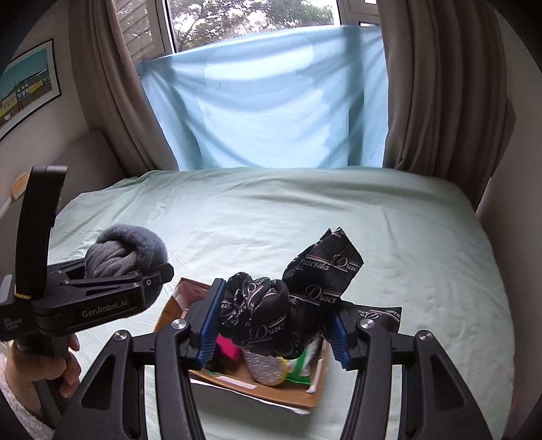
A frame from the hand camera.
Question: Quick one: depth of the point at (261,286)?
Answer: 0.102 m from the camera.

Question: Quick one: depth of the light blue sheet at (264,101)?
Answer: 0.816 m from the camera.

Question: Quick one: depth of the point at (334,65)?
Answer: 0.627 m from the camera.

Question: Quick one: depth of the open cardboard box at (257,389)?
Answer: 0.262 m from the camera.

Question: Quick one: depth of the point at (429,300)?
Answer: 0.355 m from the camera.

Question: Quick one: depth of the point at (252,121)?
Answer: 0.899 m from the camera.

